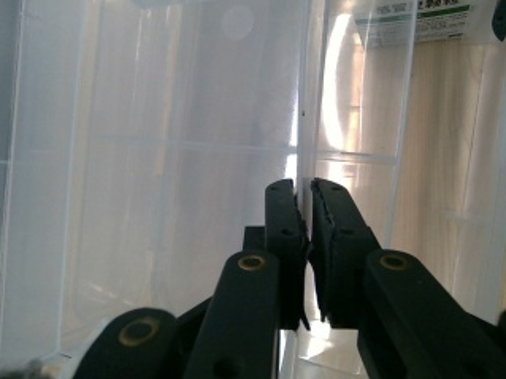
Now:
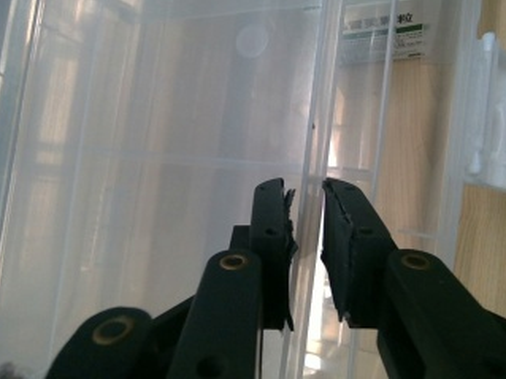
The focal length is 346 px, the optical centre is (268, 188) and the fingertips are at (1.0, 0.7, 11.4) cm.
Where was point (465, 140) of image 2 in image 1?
out of view
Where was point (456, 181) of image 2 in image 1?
out of view
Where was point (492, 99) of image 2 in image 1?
out of view
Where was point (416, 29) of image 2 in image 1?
[462, 10]
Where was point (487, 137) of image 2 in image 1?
out of view
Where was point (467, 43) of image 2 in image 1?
out of view
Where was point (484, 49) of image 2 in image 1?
out of view
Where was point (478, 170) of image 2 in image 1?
out of view
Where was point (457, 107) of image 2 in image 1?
out of view
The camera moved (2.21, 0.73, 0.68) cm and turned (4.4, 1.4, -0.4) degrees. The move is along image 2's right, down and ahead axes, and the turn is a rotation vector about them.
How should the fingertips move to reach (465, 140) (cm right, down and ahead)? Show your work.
In image 1: out of view, so can't triangulate
Depth by eye ~ 15.0 cm
Right of the camera = (x - centre x) * depth / focal length = (465 - 268) * 15.0 / 346 = 8.5 cm
Down from the camera = (y - centre y) * depth / focal length = (140 - 188) * 15.0 / 346 = -2.1 cm
From the fingertips = (right, down, depth) - fingertips = (8.5, -2.1, 15.0) - (1.0, 0.7, 11.4) = (7.5, -2.8, 3.6) cm
Between the fingers? no
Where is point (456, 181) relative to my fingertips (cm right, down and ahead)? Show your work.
In image 1: out of view, so can't triangulate
Depth by eye ~ 15.1 cm
Right of the camera = (x - centre x) * depth / focal length = (456 - 268) * 15.1 / 346 = 8.2 cm
Down from the camera = (y - centre y) * depth / focal length = (181 - 188) * 15.1 / 346 = -0.3 cm
From the fingertips = (right, down, depth) - fingertips = (8.2, -0.3, 15.1) - (1.0, 0.7, 11.4) = (7.2, -1.0, 3.7) cm
Between the fingers? no
